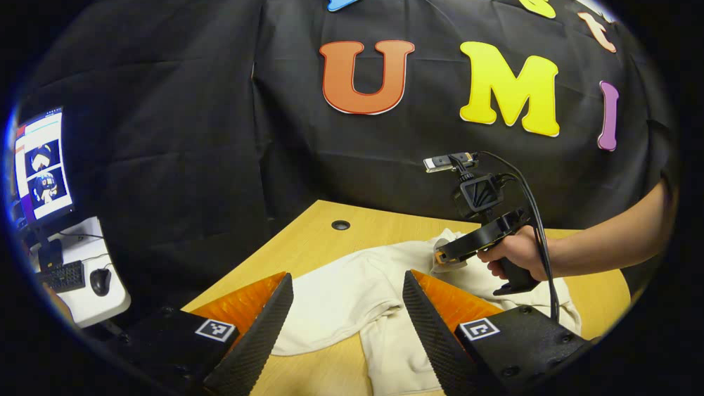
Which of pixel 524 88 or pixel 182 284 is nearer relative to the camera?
pixel 524 88

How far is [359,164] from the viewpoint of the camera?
694mm

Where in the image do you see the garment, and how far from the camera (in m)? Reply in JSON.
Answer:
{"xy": [340, 297], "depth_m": 0.344}

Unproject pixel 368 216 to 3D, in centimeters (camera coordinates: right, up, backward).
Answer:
(5.0, -6.3, -66.9)

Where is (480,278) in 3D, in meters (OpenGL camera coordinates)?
(0.244, -0.178, -0.354)

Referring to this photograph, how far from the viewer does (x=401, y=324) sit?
0.277m

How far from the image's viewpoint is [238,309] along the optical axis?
9.0 centimetres

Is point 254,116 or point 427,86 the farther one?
point 254,116

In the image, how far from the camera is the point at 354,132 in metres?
0.661

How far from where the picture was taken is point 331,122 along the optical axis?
0.666 metres

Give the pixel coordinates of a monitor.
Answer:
(44, 167)

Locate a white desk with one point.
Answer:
[93,297]

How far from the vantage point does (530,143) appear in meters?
0.499

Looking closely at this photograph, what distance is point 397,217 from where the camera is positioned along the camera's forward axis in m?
0.669

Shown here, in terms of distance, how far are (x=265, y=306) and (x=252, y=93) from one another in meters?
0.798

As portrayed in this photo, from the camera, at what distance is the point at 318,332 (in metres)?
0.276

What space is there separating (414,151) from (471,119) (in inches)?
8.10

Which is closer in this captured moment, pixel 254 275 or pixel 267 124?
pixel 254 275

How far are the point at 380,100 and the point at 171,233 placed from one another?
2.911ft

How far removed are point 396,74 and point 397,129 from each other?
191mm
